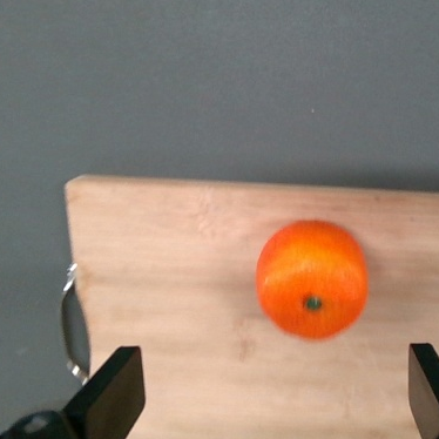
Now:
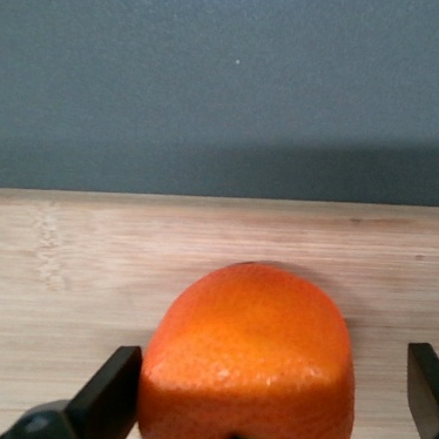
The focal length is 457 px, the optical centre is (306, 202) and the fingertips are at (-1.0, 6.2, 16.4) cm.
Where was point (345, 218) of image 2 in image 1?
[371, 197]
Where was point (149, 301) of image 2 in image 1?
[259, 244]
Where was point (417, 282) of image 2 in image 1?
[410, 233]
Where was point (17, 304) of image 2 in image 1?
[182, 246]
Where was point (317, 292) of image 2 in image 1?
[354, 240]
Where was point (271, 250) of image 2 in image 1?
[330, 215]
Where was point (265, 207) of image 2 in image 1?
[327, 191]
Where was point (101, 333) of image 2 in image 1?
[229, 264]
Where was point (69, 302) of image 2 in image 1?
[213, 245]
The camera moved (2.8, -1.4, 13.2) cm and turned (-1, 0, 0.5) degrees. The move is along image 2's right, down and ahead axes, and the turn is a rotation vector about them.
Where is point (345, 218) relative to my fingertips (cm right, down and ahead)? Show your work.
In image 1: (371, 197)
Lens distortion: small
With the camera's turn undone = (371, 197) rotated by (1, 0, -0.5) degrees = (371, 188)
Parallax in y = 188 − 218 = -30 px
Pixels from centre = 188 − 202 = -14 px
Depth = (focal length × move down − pixels from centre × move ahead) ÷ parallax = (457 × (-1.4) − (-14) × 13.2) ÷ (-30) = (-639.8 − (-184.8)) ÷ (-30) = -455 ÷ (-30) = 15.2 cm
Right of the camera = (x − centre x) × depth ÷ focal length = (345 − 306) × 15.2 ÷ 457 = 1.3 cm
Down from the camera = (y − centre y) × depth ÷ focal length = (218 − 202) × 15.2 ÷ 457 = 0.5 cm
From the fingertips = (right, down, depth) − fingertips = (1.3, 0.5, 15.2) − (-1.0, 6.2, 16.4) = (2.3, -5.7, -1.2) cm
Would closing now pinch that exact spot? no
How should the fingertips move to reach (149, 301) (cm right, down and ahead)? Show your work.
In image 1: (259, 244)
Lens distortion: small
With the camera's turn undone = (259, 244) rotated by (1, 0, -0.5) degrees = (259, 236)
Parallax in x = 259 − 149 = 110 px
Pixels from centre = 259 − 306 = -47 px
Depth = (focal length × move right − pixels from centre × move ahead) ÷ parallax = (457 × 2.8 − (-47) × 13.2) ÷ 110 = (1279.6 − (-620.4)) ÷ 110 = 1900 ÷ 110 = 17.3 cm
Right of the camera = (x − centre x) × depth ÷ focal length = (149 − 306) × 17.3 ÷ 457 = -5.9 cm
Down from the camera = (y − centre y) × depth ÷ focal length = (301 − 202) × 17.3 ÷ 457 = 3.7 cm
From the fingertips = (right, down, depth) − fingertips = (-5.9, 3.7, 17.3) − (-1.0, 6.2, 16.4) = (-4.9, -2.5, 0.9) cm
Would closing now pinch that exact spot? no
